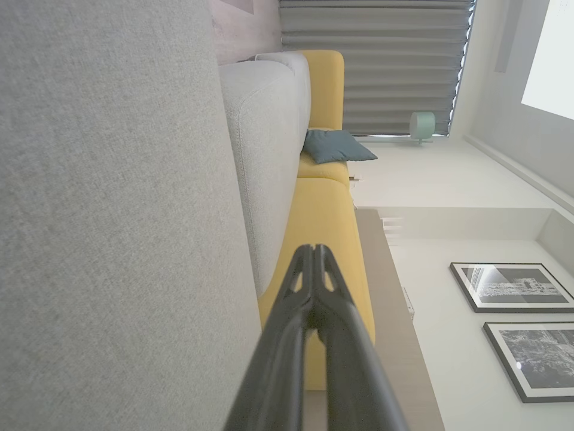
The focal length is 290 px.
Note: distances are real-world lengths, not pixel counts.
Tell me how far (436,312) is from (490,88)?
3.005m

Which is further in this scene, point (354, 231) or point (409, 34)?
point (409, 34)

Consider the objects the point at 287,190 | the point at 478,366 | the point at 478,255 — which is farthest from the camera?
the point at 478,255

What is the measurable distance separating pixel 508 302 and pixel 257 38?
2.420m

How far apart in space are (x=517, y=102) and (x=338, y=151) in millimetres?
2201

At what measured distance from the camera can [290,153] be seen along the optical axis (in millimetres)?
1153

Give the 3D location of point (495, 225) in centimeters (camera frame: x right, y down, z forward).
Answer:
(156.8, 7.2, 205.3)

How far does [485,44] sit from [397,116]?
3.936 feet

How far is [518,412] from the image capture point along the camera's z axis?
104.4 centimetres

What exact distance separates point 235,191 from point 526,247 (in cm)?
244.4

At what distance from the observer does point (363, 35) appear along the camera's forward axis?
3275 mm

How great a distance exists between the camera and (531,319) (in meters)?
1.432

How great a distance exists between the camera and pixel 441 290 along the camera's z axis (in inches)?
66.99

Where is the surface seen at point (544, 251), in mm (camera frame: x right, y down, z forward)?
(1889, 262, 1947)

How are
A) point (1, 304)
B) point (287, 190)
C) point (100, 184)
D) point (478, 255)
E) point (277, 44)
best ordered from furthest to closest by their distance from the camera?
point (277, 44)
point (478, 255)
point (287, 190)
point (100, 184)
point (1, 304)

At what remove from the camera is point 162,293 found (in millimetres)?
233

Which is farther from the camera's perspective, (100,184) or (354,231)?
(354,231)

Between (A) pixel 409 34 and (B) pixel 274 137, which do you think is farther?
(A) pixel 409 34

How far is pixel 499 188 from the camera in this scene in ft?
7.494

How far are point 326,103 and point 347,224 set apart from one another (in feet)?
5.885

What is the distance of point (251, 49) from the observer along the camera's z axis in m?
2.059

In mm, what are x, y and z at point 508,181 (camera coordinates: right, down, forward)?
(1931, -305, 2383)

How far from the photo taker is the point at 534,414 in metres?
1.029
